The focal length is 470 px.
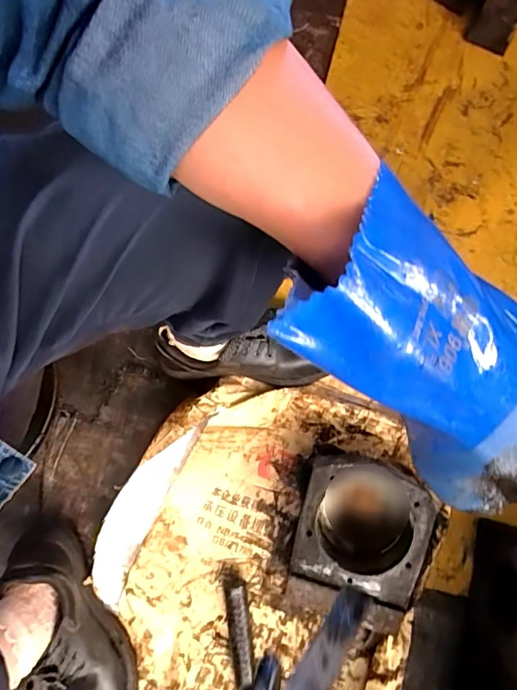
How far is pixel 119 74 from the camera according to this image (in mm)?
193

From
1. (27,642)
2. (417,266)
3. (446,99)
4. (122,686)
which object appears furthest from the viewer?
(446,99)

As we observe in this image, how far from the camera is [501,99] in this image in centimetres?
71.3

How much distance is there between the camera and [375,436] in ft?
2.092

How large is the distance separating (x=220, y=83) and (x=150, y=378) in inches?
22.25

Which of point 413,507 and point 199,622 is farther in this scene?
point 199,622

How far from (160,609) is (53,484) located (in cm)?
22.3

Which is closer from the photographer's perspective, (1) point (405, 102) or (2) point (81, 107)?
(2) point (81, 107)

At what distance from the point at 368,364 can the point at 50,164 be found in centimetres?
24.0

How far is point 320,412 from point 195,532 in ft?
0.761

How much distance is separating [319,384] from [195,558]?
0.289m

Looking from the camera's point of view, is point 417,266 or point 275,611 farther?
point 275,611

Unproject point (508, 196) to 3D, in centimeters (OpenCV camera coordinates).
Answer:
(38.0, -22.7, 69.0)

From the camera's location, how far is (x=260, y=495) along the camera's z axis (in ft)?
2.122

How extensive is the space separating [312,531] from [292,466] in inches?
3.67

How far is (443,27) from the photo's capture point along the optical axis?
0.744 metres

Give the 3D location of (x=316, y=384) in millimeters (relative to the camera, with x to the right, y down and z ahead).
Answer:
(85, 55, 675)

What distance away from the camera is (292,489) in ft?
2.150

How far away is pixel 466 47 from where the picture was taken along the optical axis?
73.4 centimetres

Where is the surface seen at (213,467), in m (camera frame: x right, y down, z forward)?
(-0.058, 0.164, 0.647)

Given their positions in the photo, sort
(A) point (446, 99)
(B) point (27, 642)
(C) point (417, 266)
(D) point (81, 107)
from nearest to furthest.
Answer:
(C) point (417, 266), (D) point (81, 107), (B) point (27, 642), (A) point (446, 99)

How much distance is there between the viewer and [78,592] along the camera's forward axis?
0.607 metres

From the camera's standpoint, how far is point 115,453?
69.3cm
